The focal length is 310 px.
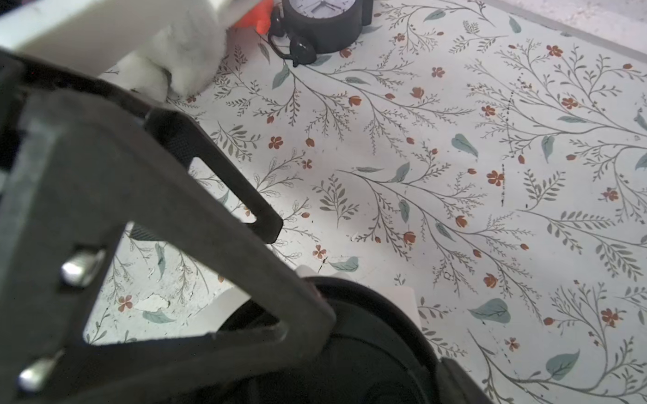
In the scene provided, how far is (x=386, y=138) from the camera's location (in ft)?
1.15

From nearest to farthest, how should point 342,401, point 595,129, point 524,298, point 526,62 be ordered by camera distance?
point 342,401
point 524,298
point 595,129
point 526,62

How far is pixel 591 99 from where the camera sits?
1.172 ft

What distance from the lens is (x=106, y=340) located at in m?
0.28

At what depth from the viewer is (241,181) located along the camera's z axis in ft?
0.50

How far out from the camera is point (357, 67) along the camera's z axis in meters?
0.39

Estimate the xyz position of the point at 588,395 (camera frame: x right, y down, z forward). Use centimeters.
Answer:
(20.9, 14.3, 24.8)

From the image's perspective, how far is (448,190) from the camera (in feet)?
1.05

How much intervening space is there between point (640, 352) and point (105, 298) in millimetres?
471

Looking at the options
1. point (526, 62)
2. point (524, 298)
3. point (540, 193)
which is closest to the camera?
point (524, 298)

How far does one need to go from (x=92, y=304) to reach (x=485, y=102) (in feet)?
1.32

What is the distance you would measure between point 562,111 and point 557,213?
122 mm

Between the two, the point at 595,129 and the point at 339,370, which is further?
the point at 595,129

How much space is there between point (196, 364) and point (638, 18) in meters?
0.59

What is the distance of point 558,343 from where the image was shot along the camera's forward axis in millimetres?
263

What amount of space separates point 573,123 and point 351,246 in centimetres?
27.8

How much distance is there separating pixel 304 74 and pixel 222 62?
113 millimetres

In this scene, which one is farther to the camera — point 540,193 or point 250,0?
point 540,193

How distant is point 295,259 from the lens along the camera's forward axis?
0.985ft

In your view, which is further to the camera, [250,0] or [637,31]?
[637,31]

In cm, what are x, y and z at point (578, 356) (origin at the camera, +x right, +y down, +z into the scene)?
(21.0, 11.9, 25.9)

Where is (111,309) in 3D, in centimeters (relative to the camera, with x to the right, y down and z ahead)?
(-20.0, 9.4, 28.8)

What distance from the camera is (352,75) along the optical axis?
15.25 inches
